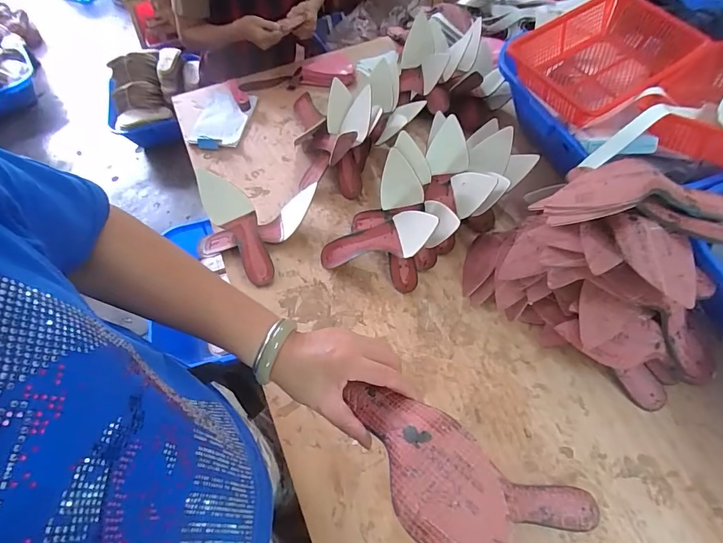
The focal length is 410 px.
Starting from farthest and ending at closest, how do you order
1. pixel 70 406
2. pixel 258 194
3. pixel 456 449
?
pixel 258 194 → pixel 456 449 → pixel 70 406

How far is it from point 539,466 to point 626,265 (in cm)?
31.6

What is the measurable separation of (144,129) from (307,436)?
194.0cm

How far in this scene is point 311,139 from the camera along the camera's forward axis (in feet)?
3.290

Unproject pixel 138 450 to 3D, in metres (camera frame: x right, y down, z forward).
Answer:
(-0.122, 0.097, 0.222)

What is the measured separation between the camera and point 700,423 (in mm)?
624

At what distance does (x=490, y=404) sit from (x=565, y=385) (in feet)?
0.421

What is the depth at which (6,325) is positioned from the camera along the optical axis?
0.179 m

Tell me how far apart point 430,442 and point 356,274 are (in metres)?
0.482

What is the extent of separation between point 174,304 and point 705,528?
0.733m

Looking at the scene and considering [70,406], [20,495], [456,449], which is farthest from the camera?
[456,449]

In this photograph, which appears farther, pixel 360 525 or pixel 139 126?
pixel 139 126

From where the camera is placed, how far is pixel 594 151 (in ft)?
2.274

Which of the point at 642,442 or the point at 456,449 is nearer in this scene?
the point at 456,449

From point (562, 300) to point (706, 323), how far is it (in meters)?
0.234

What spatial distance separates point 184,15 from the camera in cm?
113.9

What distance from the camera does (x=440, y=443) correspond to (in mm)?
336

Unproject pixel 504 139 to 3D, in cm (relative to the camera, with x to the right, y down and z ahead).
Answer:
(26.8, -24.8, 76.6)

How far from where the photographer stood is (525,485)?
0.573 m

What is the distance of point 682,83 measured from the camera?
849mm

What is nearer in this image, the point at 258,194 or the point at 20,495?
the point at 20,495

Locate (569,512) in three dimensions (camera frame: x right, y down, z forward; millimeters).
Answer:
(283, 328, 557)

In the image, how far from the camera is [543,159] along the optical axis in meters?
0.903
